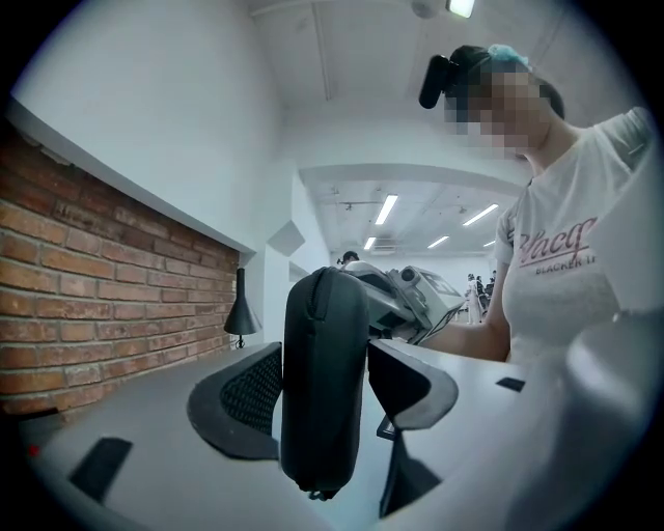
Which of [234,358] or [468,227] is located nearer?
[234,358]

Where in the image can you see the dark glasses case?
(324, 384)

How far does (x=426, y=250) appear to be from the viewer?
4102 millimetres

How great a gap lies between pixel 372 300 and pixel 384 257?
170.14 inches

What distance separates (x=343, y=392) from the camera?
0.09m

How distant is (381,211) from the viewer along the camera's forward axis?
9.075ft

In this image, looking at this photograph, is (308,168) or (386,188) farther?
(386,188)

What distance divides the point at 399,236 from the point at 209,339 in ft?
13.63

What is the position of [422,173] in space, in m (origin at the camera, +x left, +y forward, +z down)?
(-0.800, 1.119, -0.780)

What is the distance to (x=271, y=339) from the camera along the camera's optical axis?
0.93 m

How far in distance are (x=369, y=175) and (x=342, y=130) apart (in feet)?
1.76

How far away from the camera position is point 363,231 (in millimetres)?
3659

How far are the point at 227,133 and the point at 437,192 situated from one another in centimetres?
287.4

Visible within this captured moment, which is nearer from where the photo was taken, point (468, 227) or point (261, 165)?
point (261, 165)

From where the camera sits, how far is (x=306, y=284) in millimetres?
101

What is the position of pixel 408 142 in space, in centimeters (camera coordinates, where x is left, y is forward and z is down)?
(-68.3, 107.2, -105.9)

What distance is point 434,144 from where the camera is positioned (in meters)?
1.05

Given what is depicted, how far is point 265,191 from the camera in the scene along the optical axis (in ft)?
3.41
